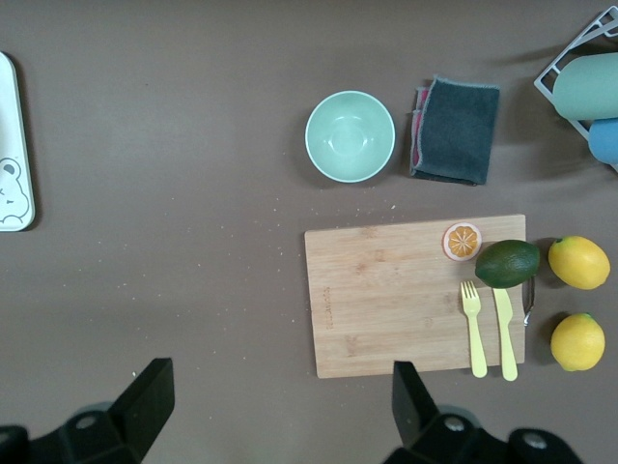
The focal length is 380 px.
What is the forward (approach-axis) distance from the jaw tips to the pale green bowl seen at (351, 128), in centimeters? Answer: 38.8 cm.
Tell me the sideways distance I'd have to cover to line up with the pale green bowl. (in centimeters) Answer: Right 7.1 cm.
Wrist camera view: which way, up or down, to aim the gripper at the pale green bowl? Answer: Up.
